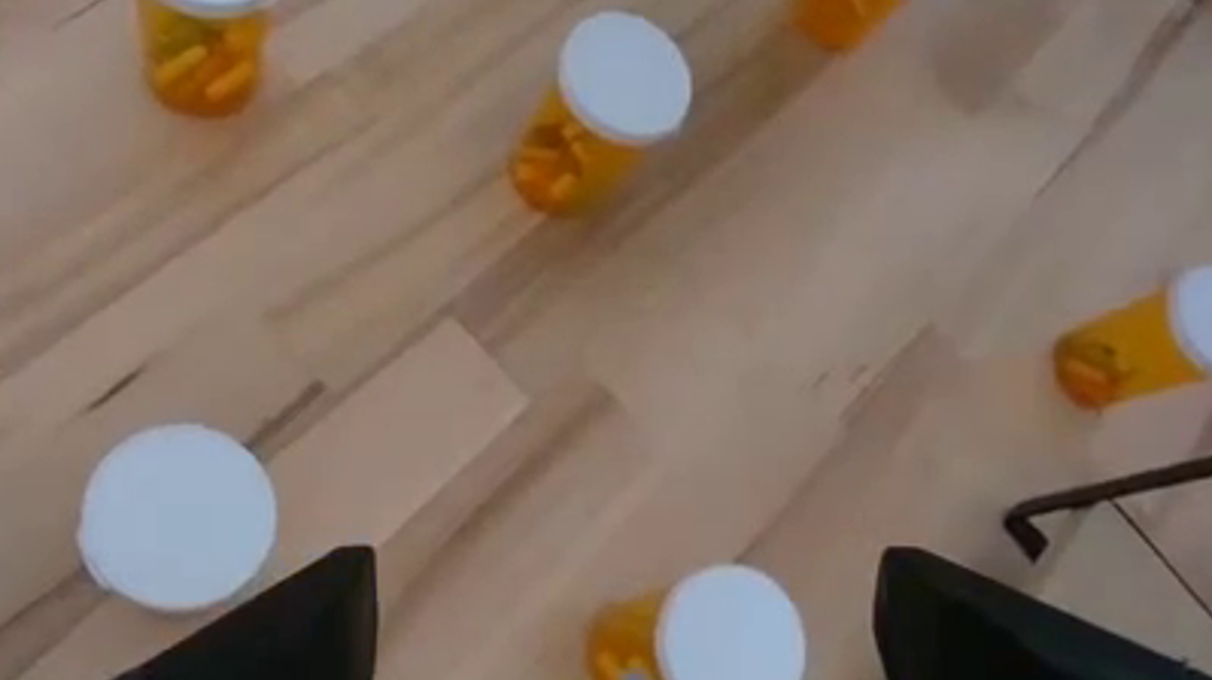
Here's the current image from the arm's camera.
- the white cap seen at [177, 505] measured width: 44 mm.
